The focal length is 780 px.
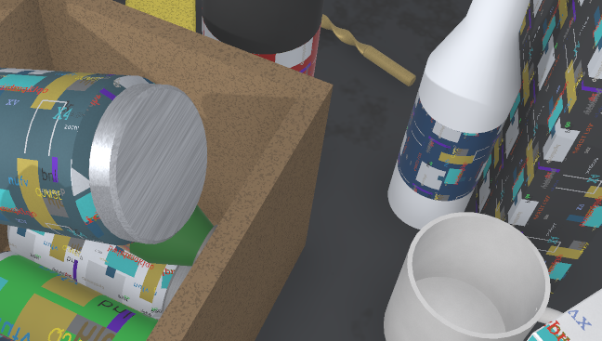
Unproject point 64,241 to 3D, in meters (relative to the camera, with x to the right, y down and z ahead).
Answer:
(-0.148, 0.044, 0.484)

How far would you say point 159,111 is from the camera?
353mm

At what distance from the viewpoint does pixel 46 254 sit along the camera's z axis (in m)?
0.49

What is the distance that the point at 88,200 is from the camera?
340 millimetres

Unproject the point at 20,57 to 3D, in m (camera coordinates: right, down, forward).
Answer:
(-0.171, -0.069, 0.471)

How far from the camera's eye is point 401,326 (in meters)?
0.49

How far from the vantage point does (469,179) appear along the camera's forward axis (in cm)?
53.9

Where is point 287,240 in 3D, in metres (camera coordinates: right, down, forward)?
(-0.008, 0.044, 0.488)

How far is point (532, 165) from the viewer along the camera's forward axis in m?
0.47

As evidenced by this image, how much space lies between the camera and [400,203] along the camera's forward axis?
578 millimetres

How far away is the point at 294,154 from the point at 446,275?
0.663 ft

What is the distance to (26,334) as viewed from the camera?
44.0 cm

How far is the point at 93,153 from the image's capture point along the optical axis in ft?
1.09
